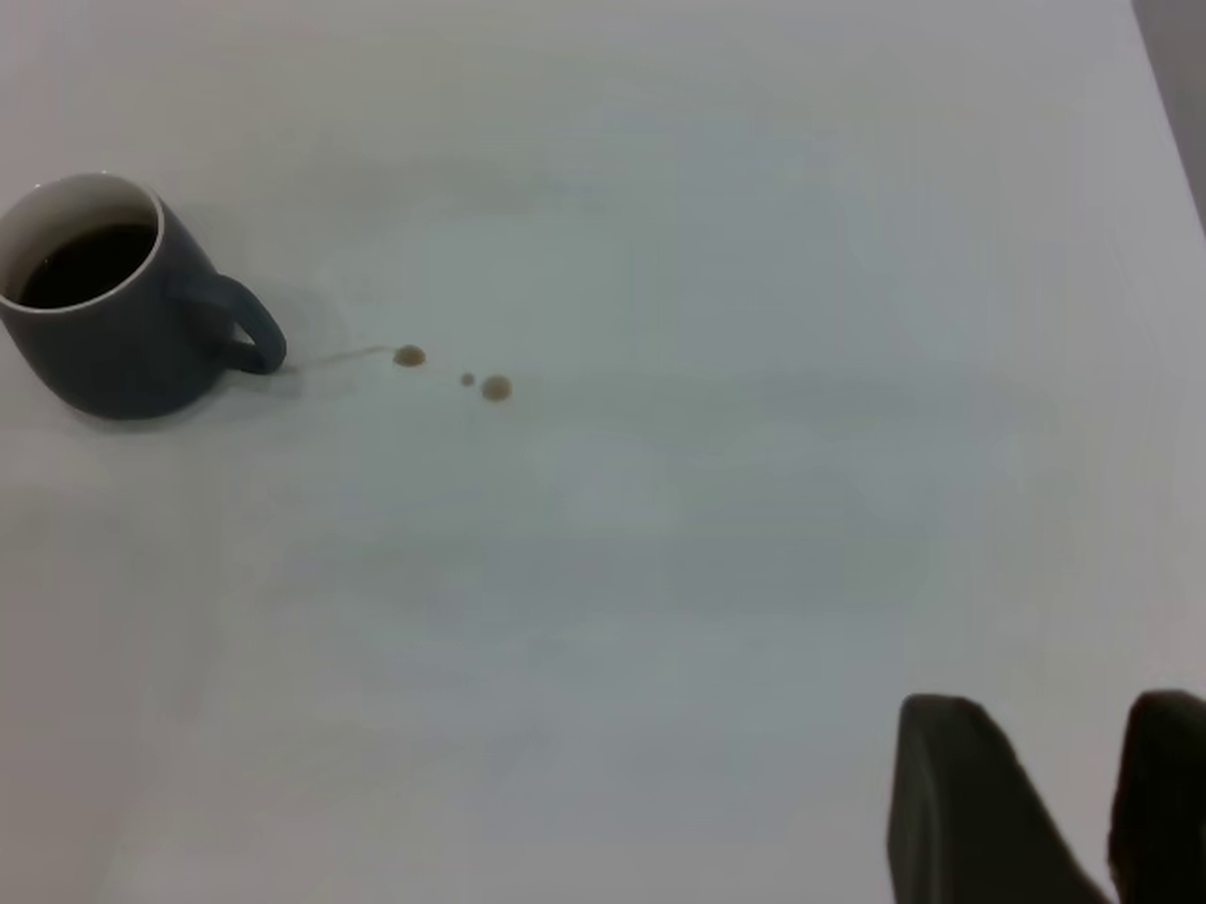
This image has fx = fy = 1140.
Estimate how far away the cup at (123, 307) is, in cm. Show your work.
Physical size: about 9.7 cm
Opposite edges: (46, 383), (193, 240)
Size in pixels = sqrt((193 - 46)^2 + (383 - 240)^2) = 205 px
Distance from the camera = focal length * physical size / size in pixels = 1140 * 9.7 / 205 = 53.9 cm
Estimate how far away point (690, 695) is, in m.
0.49
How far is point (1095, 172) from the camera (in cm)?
63.2
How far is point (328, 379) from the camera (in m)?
0.57
